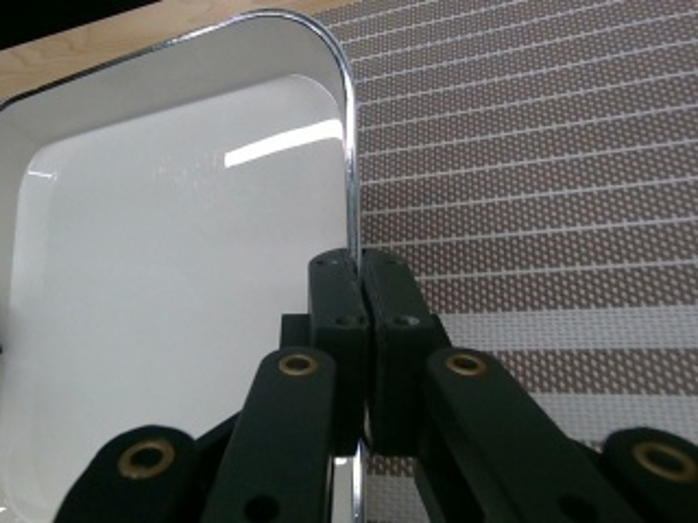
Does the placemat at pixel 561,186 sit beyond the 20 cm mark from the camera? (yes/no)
No.
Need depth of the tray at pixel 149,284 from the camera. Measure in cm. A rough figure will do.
About 15 cm.
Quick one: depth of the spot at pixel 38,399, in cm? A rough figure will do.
Somewhere near 15 cm.
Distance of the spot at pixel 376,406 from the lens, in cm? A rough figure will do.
It's roughly 8 cm from the lens.
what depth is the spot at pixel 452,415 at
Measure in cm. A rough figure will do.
6 cm.
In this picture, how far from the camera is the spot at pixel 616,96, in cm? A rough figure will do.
16 cm from the camera.
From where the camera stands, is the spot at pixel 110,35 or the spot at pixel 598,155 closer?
It looks like the spot at pixel 598,155 is nearer.
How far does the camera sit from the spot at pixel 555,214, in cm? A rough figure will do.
The camera is 15 cm from the spot at pixel 555,214.
